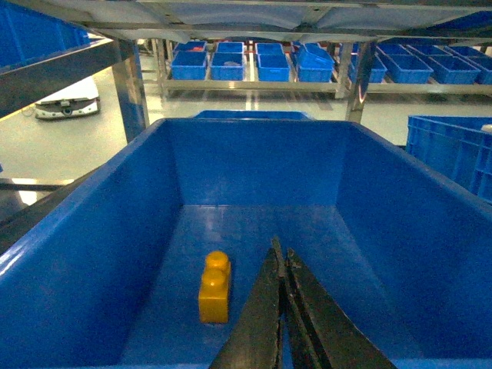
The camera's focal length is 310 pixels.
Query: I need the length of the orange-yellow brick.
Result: Approximately 3.2 inches
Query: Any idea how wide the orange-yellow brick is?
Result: Approximately 1.3 inches
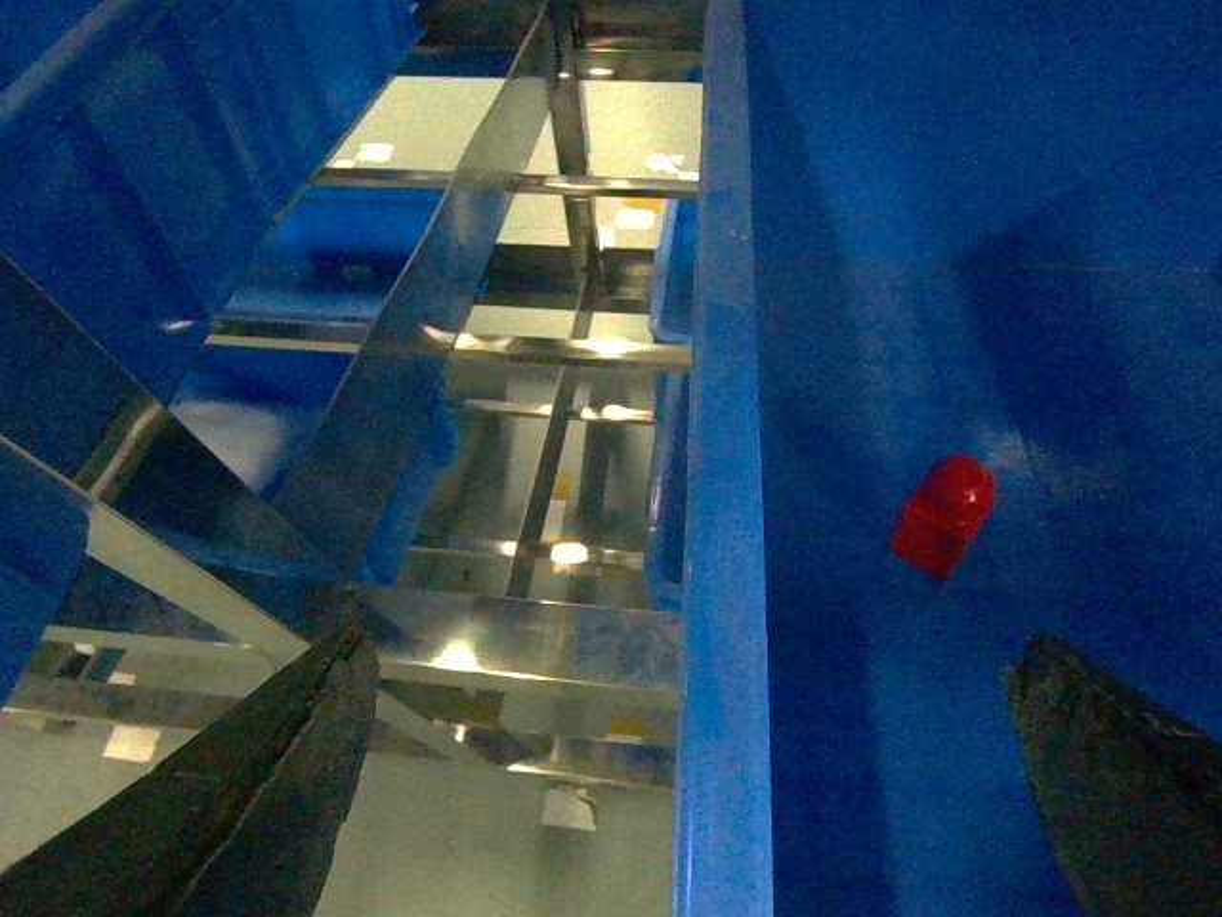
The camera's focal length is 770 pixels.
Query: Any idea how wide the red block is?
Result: Approximately 1.2 inches
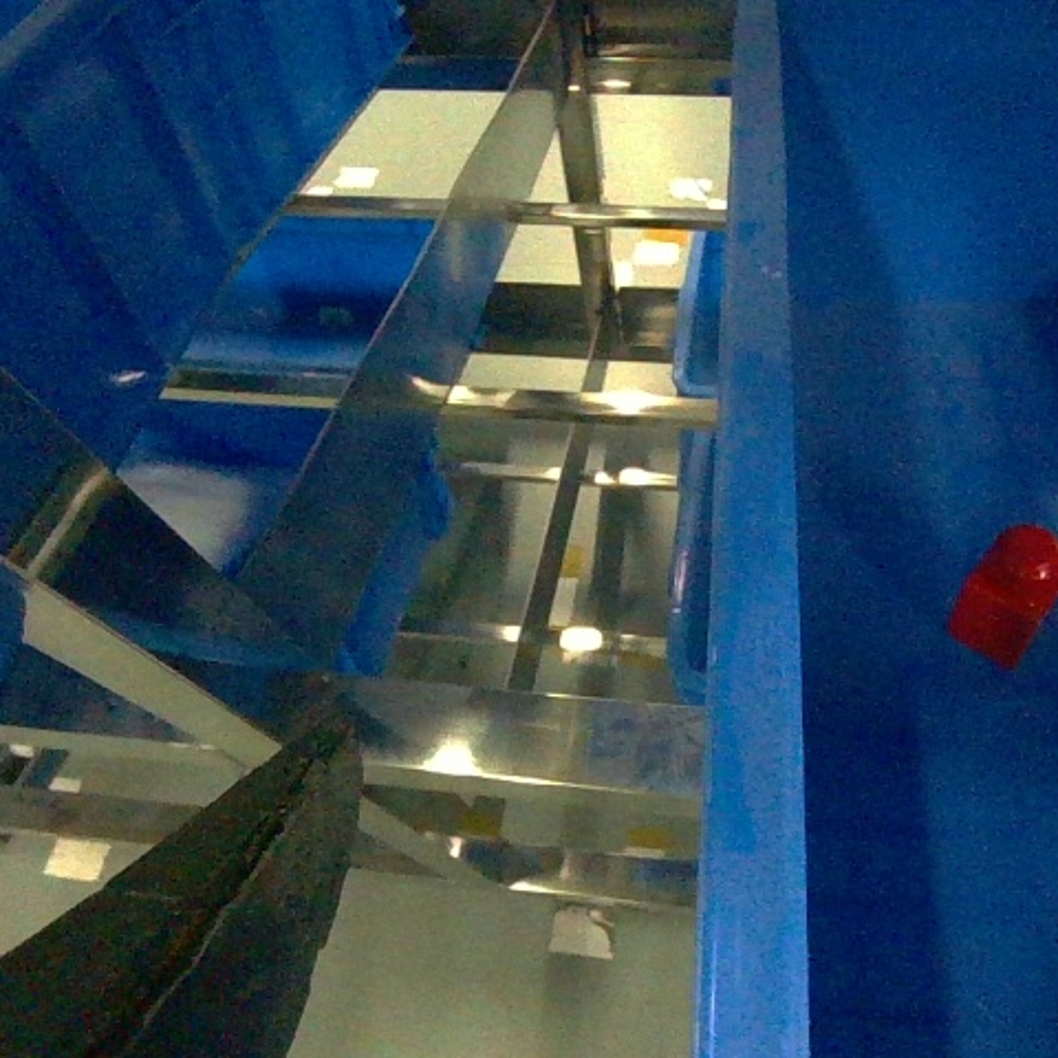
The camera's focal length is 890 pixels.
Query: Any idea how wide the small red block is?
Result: Approximately 1.2 inches
